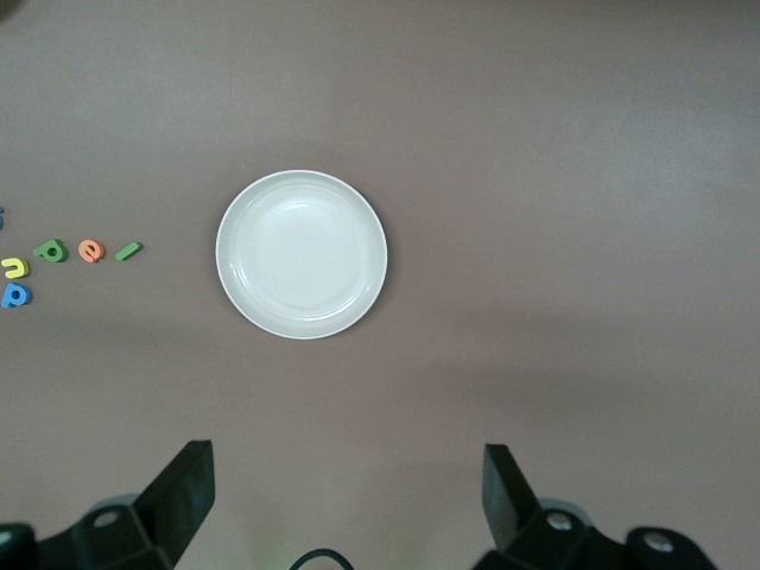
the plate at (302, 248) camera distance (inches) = 22
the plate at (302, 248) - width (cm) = 20
